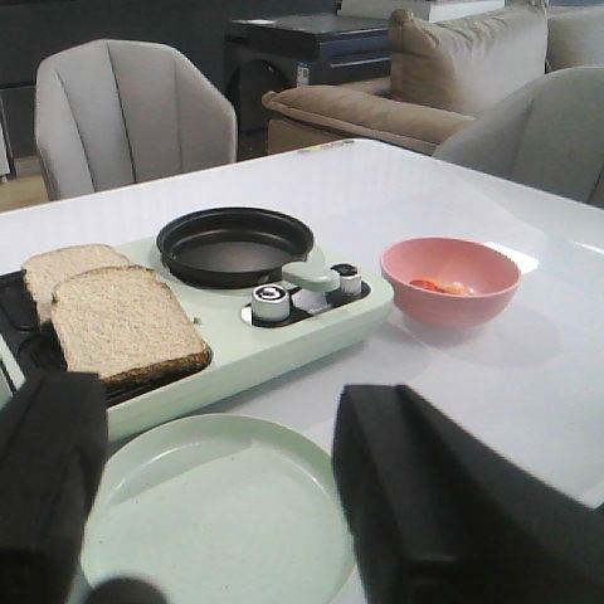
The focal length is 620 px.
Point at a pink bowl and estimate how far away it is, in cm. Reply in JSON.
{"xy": [446, 261], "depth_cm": 67.4}
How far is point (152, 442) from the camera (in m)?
0.461
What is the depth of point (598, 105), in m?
1.030
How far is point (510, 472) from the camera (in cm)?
8.0
